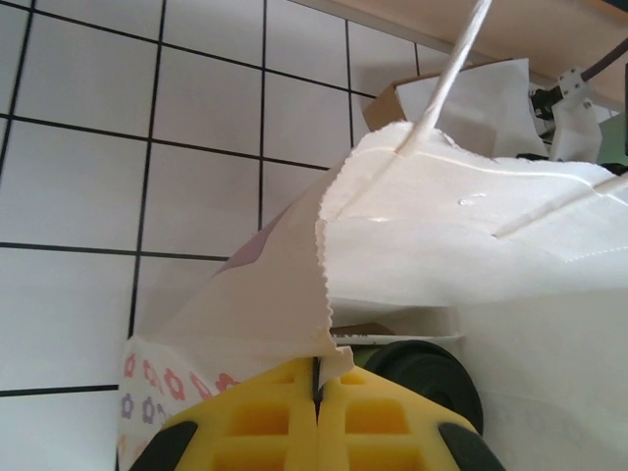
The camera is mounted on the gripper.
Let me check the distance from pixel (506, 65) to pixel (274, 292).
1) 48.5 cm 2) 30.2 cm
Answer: 1
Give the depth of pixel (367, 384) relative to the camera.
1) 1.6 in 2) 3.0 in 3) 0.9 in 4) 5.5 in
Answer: 2
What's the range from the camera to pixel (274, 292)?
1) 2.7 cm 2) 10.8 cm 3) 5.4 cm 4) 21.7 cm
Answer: 2
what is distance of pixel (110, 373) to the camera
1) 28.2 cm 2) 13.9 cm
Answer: 1
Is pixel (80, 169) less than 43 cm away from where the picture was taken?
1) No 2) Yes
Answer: 2
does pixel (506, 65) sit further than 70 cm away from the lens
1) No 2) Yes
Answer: 1
